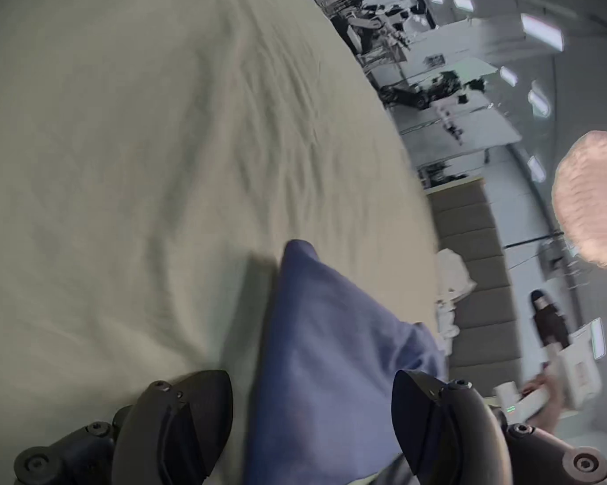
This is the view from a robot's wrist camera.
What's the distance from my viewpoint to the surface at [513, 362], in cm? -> About 69.8 cm.
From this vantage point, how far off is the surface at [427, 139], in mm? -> That's 2932 mm.
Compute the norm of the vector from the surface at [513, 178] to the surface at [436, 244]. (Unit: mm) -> Roughly 8008 mm.
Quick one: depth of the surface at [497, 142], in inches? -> Depth: 85.4 in.
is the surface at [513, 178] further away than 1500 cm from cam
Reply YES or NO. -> NO
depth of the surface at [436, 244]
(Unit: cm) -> Depth: 106.7 cm.
